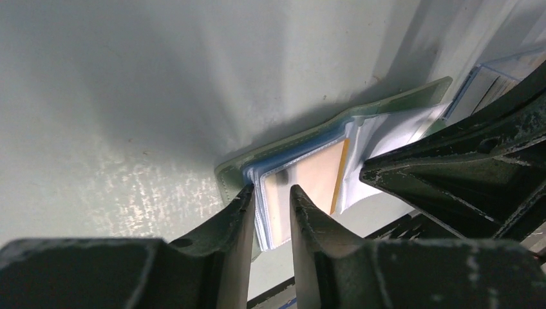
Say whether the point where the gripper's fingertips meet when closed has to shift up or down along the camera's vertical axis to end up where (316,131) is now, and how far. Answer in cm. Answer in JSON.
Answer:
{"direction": "up", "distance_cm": 3.2}

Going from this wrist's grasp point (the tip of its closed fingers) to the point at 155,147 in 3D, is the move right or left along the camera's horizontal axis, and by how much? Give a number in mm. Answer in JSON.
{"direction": "left", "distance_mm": 45}

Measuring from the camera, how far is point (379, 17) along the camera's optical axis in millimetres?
127

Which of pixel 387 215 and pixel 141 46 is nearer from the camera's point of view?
pixel 141 46

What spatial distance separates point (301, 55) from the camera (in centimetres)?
11.7

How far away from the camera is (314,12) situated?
10.7cm

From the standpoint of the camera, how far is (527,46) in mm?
240

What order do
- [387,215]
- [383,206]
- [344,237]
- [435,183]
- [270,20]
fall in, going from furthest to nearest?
[387,215], [383,206], [435,183], [270,20], [344,237]

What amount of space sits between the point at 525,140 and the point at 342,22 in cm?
8.8

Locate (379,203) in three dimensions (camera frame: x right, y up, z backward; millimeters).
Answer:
(117, -55, -309)

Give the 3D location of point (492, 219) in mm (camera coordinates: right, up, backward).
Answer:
(112, -33, -141)

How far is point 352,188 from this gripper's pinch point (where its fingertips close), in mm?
88

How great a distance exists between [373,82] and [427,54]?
0.142 feet

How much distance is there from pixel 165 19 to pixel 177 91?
24mm

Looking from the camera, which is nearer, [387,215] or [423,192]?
[423,192]

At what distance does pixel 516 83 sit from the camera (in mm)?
198

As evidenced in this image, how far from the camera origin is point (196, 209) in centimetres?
14.6

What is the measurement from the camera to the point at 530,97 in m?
0.120

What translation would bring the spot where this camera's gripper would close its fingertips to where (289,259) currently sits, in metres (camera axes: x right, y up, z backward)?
(0.016, -0.084, -0.122)

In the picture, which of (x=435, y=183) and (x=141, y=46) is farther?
(x=435, y=183)

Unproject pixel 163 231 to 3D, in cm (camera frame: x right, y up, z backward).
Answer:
(-5.8, -4.0, -14.4)

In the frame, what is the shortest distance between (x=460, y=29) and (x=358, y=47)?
8.7 cm

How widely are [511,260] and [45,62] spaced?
105 mm

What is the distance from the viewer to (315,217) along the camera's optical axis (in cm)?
9.7

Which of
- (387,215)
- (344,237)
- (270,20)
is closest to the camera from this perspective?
(344,237)

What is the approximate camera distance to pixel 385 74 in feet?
0.519

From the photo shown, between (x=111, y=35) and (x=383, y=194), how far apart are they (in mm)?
283
